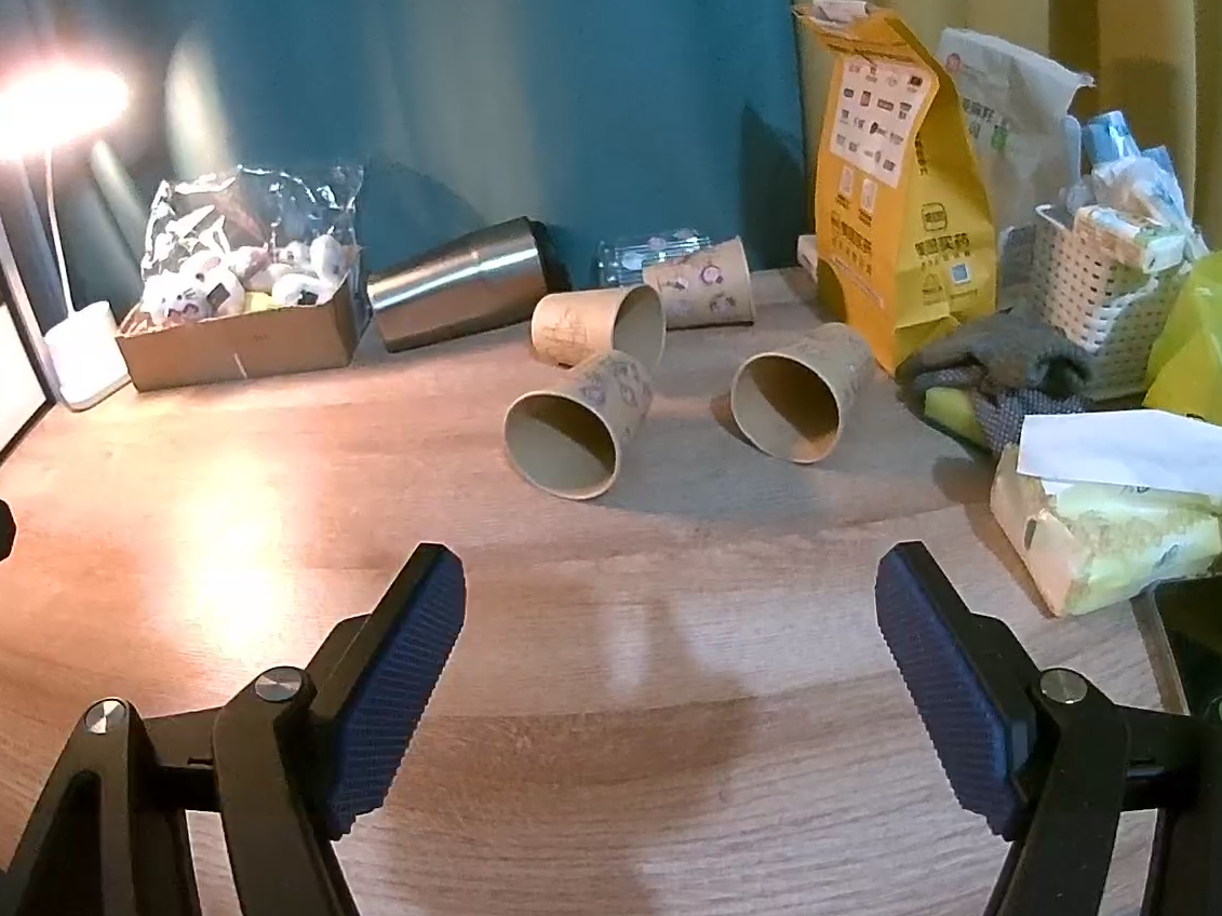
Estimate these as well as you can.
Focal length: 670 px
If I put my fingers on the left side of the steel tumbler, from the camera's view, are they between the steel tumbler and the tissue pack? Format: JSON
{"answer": "no"}
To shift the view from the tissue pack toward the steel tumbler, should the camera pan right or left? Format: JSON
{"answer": "left"}
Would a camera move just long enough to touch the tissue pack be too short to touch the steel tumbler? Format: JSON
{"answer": "yes"}
